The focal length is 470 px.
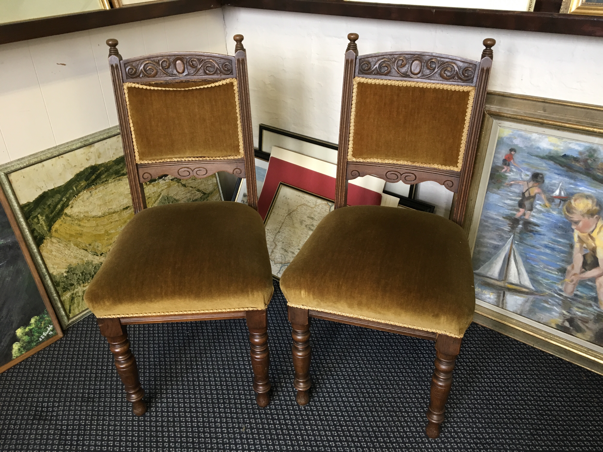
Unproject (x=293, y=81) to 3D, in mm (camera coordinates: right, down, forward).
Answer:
(-36, -647, 2125)

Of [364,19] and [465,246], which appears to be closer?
[465,246]

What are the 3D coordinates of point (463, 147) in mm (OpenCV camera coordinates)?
(527, -256, 1536)

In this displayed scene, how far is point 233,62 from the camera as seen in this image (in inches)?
63.7

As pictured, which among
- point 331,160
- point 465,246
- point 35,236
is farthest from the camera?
point 331,160

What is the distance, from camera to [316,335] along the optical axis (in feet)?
6.53

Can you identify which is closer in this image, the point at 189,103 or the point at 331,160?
the point at 189,103

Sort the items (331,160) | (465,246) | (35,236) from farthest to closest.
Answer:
(331,160) → (35,236) → (465,246)

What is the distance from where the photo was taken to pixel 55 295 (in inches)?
75.9

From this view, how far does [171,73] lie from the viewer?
1620 millimetres

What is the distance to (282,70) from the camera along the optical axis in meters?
2.12

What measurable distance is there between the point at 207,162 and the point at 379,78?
67cm

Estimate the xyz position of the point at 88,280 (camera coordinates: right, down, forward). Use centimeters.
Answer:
(-92, 23, 204)

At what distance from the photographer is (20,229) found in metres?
1.75

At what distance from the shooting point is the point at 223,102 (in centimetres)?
166

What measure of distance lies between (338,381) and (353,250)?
60cm

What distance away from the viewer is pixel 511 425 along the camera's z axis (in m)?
1.60

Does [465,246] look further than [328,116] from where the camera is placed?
No

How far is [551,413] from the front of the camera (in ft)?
5.37

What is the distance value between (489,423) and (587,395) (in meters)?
0.41

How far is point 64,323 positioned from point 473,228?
174cm

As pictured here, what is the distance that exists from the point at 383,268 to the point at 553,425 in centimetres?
85

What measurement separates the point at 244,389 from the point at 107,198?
99cm
